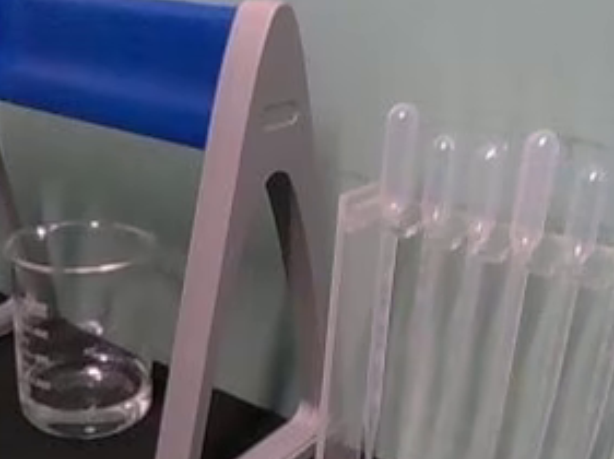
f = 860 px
Depth estimate for the spot at pixel <558, 302>, please.
a. 21.2 centimeters
b. 43.3 centimeters
b.
Please tell me whether the spot at pixel <49, 383> or the spot at pixel <123, 46> is farther from the camera.
a. the spot at pixel <123, 46>
b. the spot at pixel <49, 383>
b.
Measure the straight-line distance from the spot at pixel <123, 46> to the spot at pixel <558, 302>.
a. 8.9 centimeters
b. 12.7 centimeters
c. 18.0 centimeters
d. 25.5 centimeters
d.
Need depth of the spot at pixel <213, 293> from the camera.
a. 41.0 centimeters
b. 71.4 centimeters
a.
